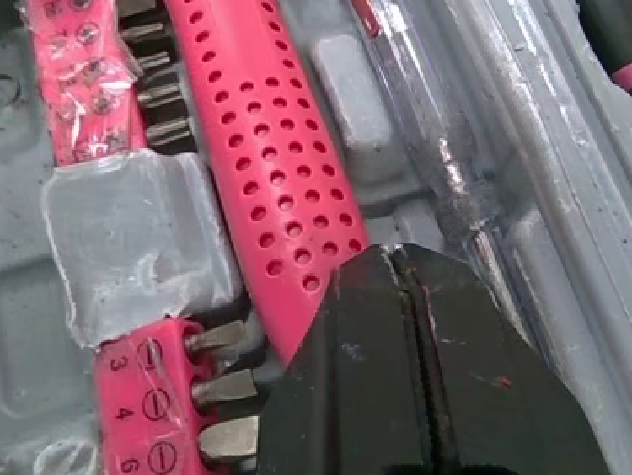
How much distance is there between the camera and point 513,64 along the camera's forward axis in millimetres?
115

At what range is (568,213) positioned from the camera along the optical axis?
4.19 inches

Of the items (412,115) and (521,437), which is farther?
(412,115)

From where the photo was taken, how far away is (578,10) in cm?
12.1

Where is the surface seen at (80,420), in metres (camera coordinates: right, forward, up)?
(-0.039, 0.111, -0.030)

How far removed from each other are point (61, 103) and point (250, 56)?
35 mm

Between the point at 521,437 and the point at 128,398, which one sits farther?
the point at 128,398

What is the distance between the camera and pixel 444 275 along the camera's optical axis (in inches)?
3.38

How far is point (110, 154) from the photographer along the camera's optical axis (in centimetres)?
11.6

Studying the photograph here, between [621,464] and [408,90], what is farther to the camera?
[408,90]

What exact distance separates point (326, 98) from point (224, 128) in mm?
22

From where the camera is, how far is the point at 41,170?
12.7 cm

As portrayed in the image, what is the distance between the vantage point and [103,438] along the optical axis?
105 mm

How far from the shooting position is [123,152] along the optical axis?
0.379 feet

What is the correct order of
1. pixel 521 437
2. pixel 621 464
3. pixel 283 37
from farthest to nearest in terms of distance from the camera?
pixel 283 37 → pixel 621 464 → pixel 521 437

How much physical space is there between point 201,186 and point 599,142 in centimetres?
6.9

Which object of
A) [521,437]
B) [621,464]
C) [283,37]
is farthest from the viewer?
[283,37]

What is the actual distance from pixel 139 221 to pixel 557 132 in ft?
0.24

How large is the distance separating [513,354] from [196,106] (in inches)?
3.01

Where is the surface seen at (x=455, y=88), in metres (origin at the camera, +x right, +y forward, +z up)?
(0.026, 0.120, 0.027)

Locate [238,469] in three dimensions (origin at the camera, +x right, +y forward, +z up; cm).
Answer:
(-1.2, 10.2, -3.5)

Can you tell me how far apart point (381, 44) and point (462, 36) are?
0.01 metres

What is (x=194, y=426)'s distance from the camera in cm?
10.2
